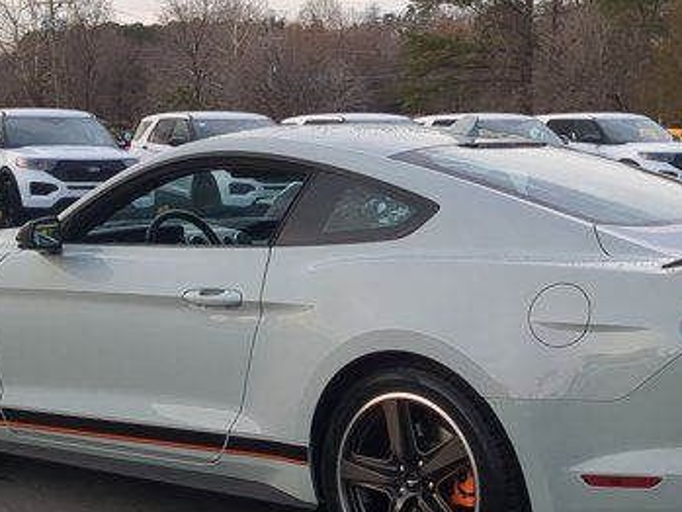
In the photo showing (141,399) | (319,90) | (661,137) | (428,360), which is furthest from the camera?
(319,90)

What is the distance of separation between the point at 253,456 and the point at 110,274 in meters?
0.99

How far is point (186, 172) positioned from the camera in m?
5.22

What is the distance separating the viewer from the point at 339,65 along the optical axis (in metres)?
58.8

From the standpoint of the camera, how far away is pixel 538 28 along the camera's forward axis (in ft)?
207

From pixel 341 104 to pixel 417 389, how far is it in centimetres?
5087

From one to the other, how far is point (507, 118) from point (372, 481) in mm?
17978

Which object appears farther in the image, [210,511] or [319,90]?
[319,90]

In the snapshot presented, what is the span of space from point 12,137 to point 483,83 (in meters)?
45.1

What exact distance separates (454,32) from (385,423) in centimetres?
6097

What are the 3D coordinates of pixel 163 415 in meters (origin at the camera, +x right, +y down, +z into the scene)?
(-0.66, 0.59, 4.96)

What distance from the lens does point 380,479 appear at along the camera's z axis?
14.3 ft

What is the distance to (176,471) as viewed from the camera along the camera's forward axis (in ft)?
16.4

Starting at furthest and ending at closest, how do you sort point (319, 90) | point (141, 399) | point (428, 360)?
point (319, 90), point (141, 399), point (428, 360)

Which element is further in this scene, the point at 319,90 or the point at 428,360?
the point at 319,90

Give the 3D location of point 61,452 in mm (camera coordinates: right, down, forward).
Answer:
(-1134, 798, 5431)

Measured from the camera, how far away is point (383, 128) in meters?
5.45

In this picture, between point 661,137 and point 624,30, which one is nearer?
point 661,137

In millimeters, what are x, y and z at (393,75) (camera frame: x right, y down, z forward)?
(2750, -9368, 69532)

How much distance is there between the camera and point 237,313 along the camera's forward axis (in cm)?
474

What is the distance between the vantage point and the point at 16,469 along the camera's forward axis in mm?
6217

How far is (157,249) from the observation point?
16.8ft

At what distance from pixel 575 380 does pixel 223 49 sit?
7545 centimetres
